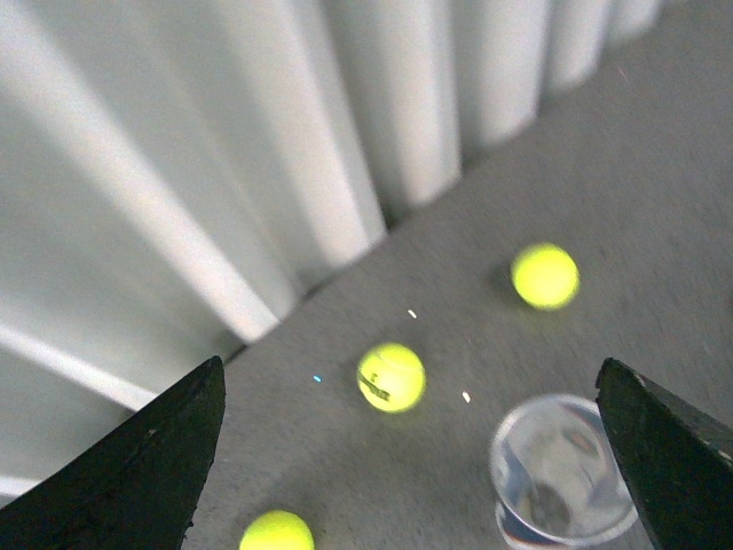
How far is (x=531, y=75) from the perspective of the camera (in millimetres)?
578

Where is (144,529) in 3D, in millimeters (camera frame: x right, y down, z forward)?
(-36, 40, 73)

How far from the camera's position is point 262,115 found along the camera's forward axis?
0.417 metres

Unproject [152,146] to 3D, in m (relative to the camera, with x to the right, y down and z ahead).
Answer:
(-0.174, -0.111, 0.372)

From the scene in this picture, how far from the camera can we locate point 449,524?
1.340 ft

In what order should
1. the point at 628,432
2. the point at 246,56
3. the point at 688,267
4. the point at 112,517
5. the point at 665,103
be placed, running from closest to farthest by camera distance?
the point at 112,517 → the point at 628,432 → the point at 246,56 → the point at 688,267 → the point at 665,103

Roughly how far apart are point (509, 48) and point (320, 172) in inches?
10.99

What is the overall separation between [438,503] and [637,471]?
37.2 cm

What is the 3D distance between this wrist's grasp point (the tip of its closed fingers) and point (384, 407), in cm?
35.6

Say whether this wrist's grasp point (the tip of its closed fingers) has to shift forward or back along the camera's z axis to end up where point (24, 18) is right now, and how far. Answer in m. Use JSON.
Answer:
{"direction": "forward", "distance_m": 0.162}

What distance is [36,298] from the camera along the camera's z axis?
37.8 centimetres

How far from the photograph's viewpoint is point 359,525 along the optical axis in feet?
1.393

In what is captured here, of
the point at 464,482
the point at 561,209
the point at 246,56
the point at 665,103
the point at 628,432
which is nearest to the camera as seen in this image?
the point at 628,432

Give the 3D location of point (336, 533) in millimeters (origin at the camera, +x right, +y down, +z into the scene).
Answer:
(-28, 235, 425)

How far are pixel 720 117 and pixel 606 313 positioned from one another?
0.328 metres

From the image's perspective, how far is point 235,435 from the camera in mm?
494

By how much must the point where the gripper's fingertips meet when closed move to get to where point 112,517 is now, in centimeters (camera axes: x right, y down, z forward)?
(-4.5, 1.2, -3.7)

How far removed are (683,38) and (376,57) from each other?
0.510 metres

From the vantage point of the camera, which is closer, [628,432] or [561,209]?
[628,432]

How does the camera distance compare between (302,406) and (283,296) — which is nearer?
(302,406)

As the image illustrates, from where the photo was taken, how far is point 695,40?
654mm

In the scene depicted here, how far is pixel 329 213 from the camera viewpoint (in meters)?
0.523

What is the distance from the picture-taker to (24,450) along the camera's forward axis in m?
0.466

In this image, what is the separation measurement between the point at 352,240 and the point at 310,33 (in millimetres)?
237

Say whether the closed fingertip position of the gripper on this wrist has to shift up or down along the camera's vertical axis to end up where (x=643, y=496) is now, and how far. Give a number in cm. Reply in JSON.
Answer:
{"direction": "down", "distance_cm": 2.0}

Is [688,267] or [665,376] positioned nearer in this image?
[665,376]

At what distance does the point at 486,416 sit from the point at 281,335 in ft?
0.823
